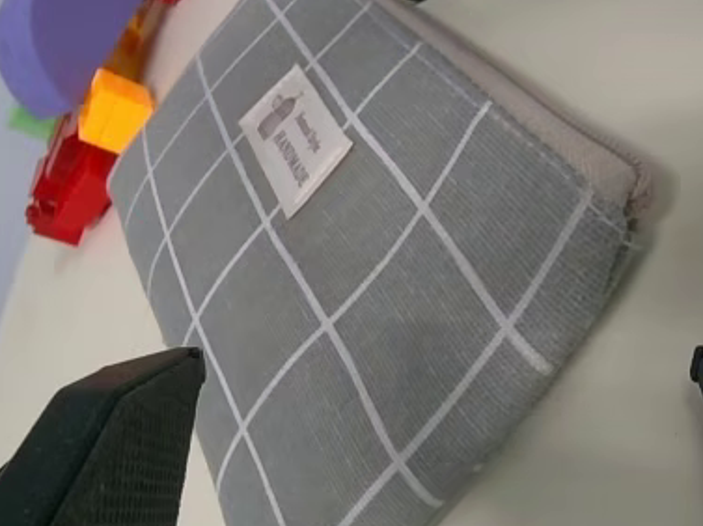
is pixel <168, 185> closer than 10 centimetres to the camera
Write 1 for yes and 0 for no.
0
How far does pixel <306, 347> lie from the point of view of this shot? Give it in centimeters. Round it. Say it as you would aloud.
Sixteen centimetres
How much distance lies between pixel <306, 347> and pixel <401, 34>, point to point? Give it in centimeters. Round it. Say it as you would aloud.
Eight centimetres
